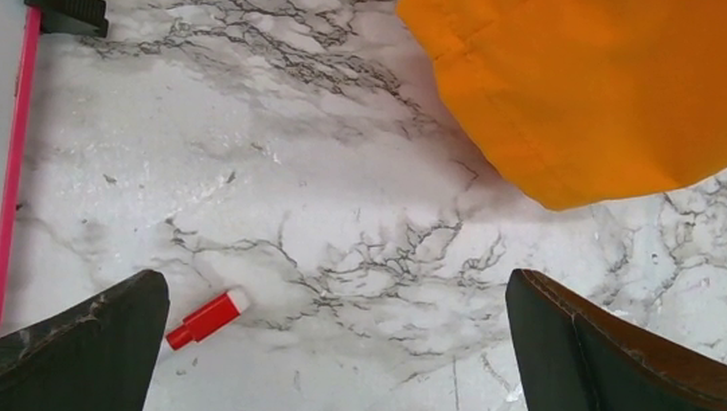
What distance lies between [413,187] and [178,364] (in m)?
0.14

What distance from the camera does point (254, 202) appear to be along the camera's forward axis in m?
0.28

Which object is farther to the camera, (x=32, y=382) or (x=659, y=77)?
(x=659, y=77)

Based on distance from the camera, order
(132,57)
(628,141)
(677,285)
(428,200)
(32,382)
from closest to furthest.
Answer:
(32,382) → (628,141) → (132,57) → (428,200) → (677,285)

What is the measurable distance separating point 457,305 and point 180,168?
15.6 centimetres

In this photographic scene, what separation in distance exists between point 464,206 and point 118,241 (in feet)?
0.57

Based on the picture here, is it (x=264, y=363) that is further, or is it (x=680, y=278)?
(x=680, y=278)

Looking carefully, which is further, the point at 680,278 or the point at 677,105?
the point at 680,278

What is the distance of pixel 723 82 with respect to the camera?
190 millimetres

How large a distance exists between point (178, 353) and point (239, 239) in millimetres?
61

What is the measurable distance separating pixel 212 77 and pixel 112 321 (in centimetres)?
19.2

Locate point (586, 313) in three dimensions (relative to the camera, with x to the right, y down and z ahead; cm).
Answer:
(4.2, 2.0, 10.9)

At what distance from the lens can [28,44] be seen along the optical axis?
0.797 ft

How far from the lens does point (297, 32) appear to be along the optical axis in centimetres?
29.6

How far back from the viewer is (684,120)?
0.691ft

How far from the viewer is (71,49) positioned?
0.27 metres

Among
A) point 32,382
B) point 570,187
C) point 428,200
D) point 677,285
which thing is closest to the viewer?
point 32,382

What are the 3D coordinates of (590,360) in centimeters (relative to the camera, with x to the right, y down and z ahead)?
(3.8, 2.6, 9.7)

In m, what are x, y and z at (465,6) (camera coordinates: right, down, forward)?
(0.038, -0.075, 0.219)

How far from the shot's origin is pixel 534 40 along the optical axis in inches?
8.32

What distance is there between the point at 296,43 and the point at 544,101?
13.3cm

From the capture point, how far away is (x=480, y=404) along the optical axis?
0.30 metres

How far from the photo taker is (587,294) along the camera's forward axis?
32.2cm
